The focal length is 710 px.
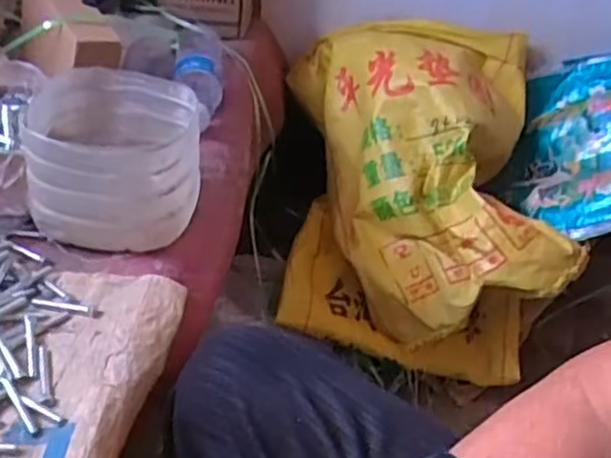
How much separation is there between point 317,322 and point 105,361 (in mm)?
493

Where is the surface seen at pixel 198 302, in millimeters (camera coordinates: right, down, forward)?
(-98, 67, 644)

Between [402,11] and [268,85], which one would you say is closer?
[268,85]

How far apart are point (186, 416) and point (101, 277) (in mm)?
166

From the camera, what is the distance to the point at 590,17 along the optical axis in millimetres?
1306

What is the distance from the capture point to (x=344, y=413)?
50.1cm

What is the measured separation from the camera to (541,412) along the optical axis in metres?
0.38

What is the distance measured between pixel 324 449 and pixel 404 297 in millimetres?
538

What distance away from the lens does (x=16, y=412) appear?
50.5 cm

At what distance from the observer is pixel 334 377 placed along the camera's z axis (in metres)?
0.53

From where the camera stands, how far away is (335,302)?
3.439 ft

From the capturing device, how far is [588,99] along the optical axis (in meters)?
1.09

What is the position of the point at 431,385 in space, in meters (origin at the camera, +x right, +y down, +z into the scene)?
(0.190, 0.236, 1.076)

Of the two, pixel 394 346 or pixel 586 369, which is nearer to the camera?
pixel 586 369

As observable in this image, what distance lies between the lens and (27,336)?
0.56 meters

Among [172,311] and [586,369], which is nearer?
[586,369]

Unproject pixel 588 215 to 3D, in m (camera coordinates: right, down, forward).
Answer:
(0.387, -0.018, 0.977)

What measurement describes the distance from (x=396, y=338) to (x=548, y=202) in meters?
0.29

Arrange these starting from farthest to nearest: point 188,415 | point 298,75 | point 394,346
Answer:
point 298,75, point 394,346, point 188,415

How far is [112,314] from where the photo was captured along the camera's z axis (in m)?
0.59

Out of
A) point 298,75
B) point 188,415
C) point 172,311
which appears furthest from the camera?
point 298,75

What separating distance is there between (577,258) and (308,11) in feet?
2.00

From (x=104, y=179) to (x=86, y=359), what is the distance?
153mm
